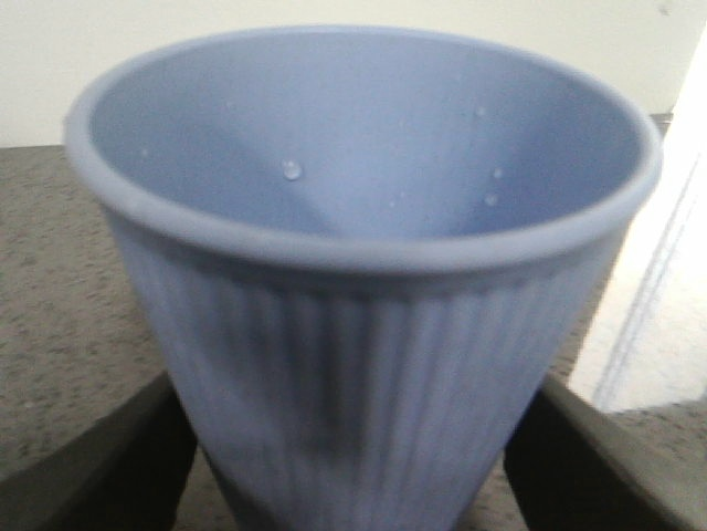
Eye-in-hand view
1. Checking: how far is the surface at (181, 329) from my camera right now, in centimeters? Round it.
6 centimeters
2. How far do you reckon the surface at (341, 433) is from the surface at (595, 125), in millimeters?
54 millimeters
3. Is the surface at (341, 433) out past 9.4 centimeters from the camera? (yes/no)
No
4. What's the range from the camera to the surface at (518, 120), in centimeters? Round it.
9 centimeters
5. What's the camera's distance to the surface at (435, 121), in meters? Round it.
0.10 meters
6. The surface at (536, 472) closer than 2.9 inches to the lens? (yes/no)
No
